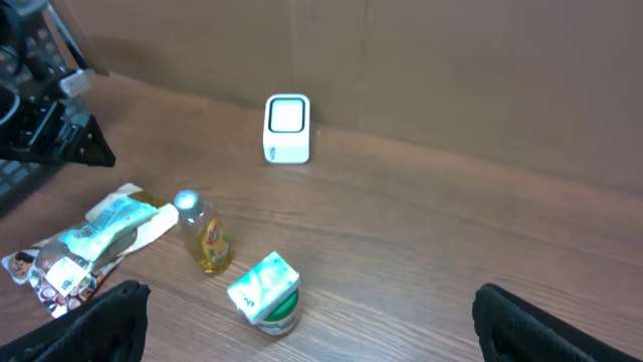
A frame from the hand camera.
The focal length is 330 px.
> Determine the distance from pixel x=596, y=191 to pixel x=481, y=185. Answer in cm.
21.1 cm
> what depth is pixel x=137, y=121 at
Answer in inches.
30.4 in
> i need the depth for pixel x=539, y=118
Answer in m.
0.566 m
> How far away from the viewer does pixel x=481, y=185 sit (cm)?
62.0 cm
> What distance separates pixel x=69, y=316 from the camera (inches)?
2.8 in
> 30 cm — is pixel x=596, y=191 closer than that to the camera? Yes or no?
No
